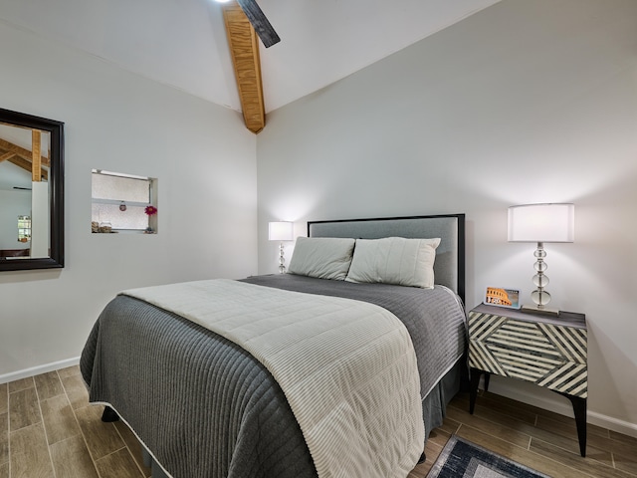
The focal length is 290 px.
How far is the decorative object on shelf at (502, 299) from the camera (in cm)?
189.4
